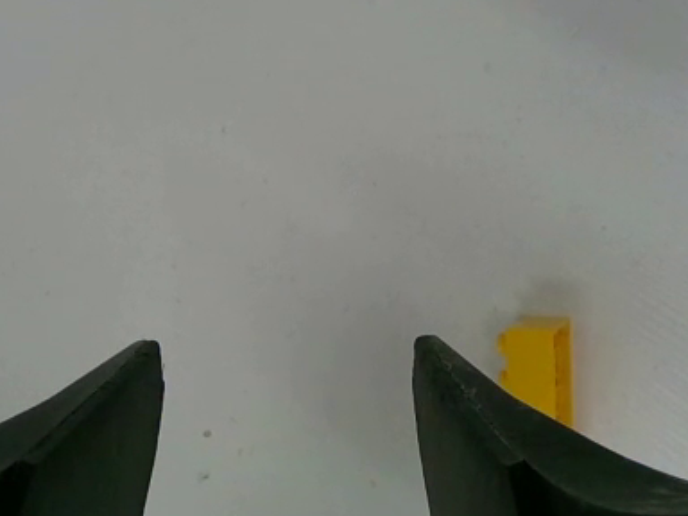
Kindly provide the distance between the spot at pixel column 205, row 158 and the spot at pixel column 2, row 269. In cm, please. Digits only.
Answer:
19.6
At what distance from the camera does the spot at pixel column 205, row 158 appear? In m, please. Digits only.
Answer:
0.389
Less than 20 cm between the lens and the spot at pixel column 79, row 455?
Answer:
Yes.
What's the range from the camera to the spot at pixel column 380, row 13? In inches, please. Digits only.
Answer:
13.1
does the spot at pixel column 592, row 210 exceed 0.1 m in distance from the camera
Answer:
Yes.
